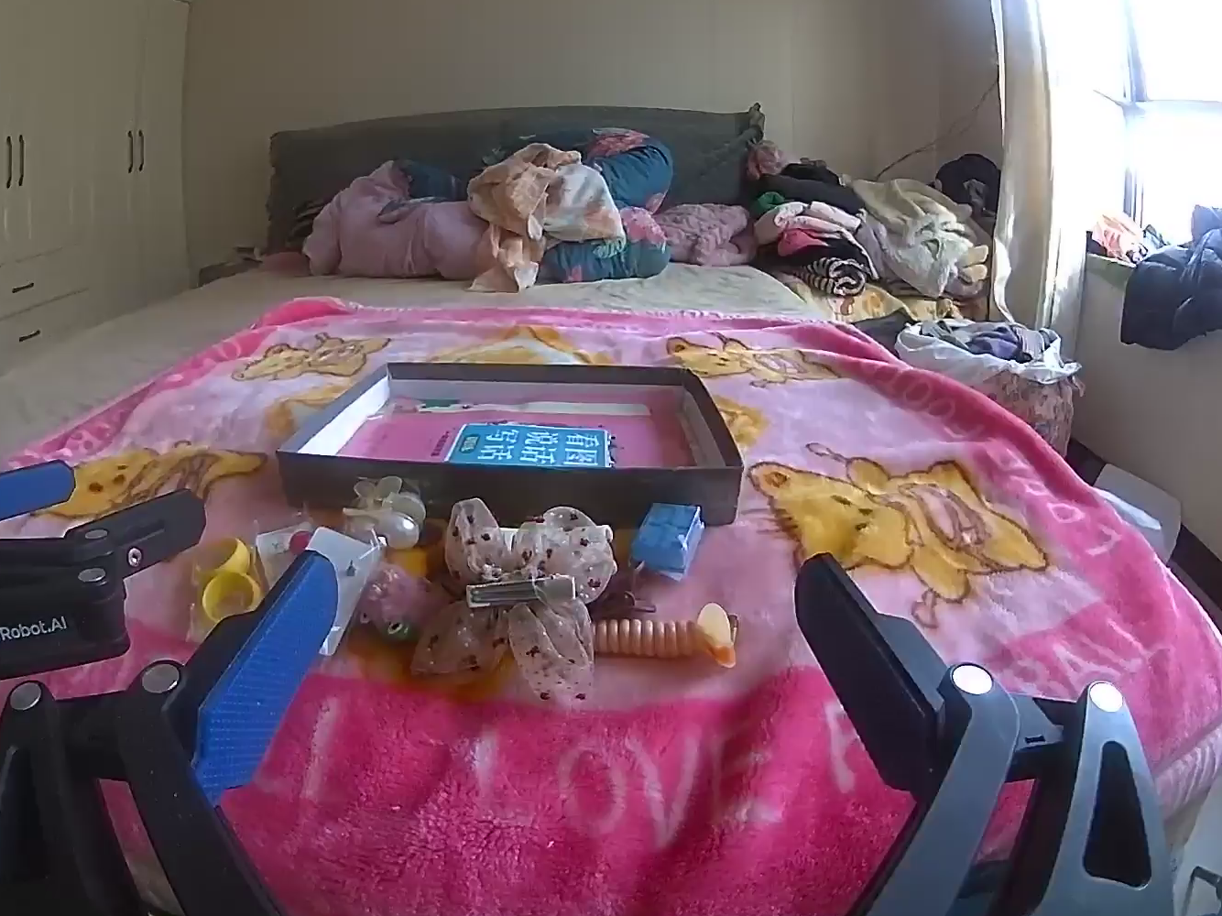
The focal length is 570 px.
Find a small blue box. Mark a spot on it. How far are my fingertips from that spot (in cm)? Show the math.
Where the fingertips would meet: at (571, 557), depth ≈ 12.9 cm
Small blue box: at (666, 541), depth ≈ 29.2 cm
Ahead = object depth − fingertip depth = 29.2 − 12.9 = 16.3 cm
Right of the fingertips ≈ 5.2 cm
Down from the fingertips ≈ 3.8 cm
Straight-line distance = √(ahead² + right² + down²) = √(16.3² + 5.2² + 3.8²) = 17.5 cm
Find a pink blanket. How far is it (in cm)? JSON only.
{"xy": [692, 823], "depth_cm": 16.1}
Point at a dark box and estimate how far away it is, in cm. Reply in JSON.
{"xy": [315, 466], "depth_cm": 33.6}
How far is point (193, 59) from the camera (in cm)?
217.7
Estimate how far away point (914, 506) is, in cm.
33.5
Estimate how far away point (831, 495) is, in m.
0.365
